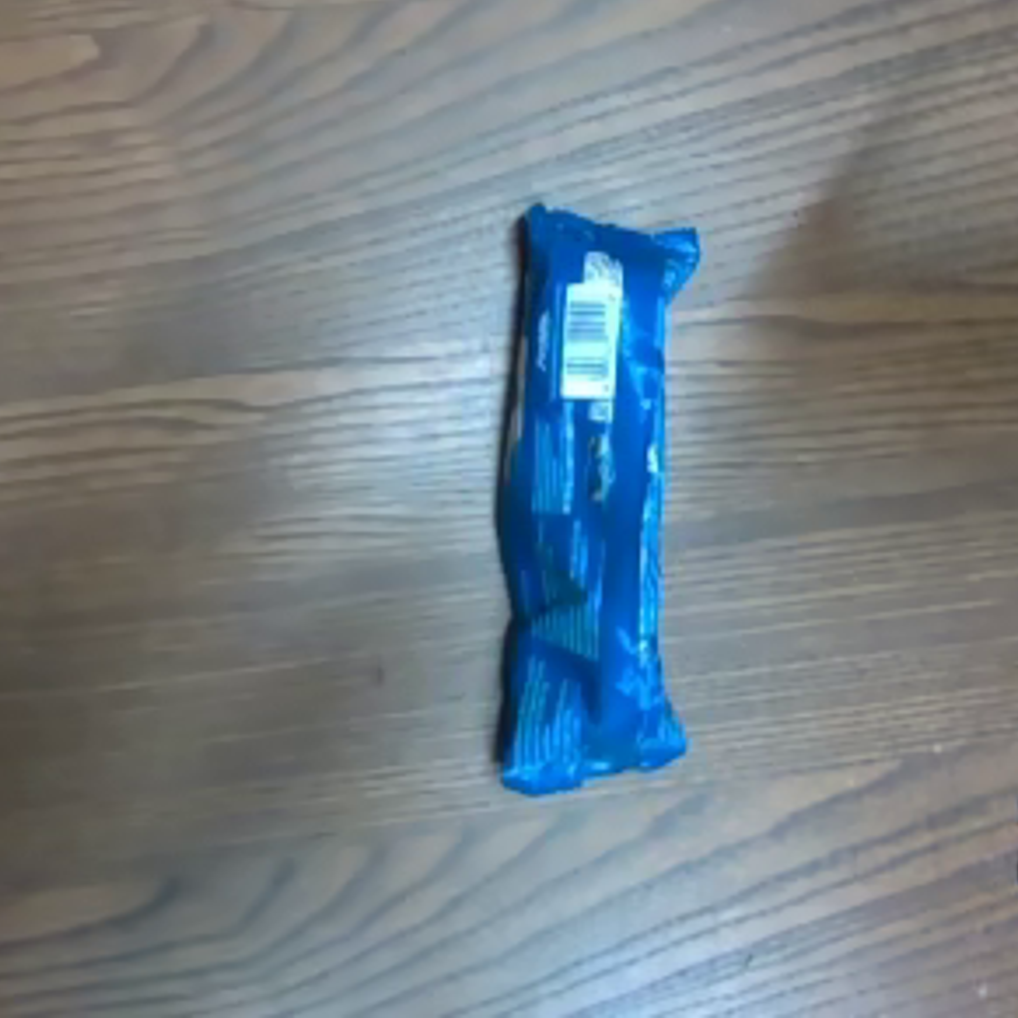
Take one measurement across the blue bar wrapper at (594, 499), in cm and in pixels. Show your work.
True size ≈ 18.1 cm
Edges: (586, 776), (602, 224)
Apparent size = √((602 − 586)² + (776 − 224)²) = 552 px
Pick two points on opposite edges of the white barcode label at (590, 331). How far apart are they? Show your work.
True size ≈ 3.9 cm
Edges: (586, 396), (594, 277)
Apparent size = √((594 − 586)² + (396 − 277)²) = 119 px
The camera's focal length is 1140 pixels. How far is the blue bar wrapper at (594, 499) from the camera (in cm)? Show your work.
Distance from the camera = focal length × true size ÷ apparent size = 1140 × 18.1 ÷ 552 = 37.4 cm
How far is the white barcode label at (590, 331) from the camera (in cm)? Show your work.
Distance from the camera = focal length × true size ÷ apparent size = 1140 × 3.9 ÷ 119 = 37.4 cm
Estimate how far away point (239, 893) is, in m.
0.380
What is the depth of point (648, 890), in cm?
38.6
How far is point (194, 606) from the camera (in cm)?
38.4
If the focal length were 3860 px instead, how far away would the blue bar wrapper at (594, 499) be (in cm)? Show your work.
Distance from the camera = focal length × true size ÷ apparent size = 3860 × 18.1 ÷ 552 = 126.6 cm
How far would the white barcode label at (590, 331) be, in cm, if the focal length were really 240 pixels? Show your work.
Distance from the camera = focal length × true size ÷ apparent size = 240 × 3.9 ÷ 119 = 7.9 cm
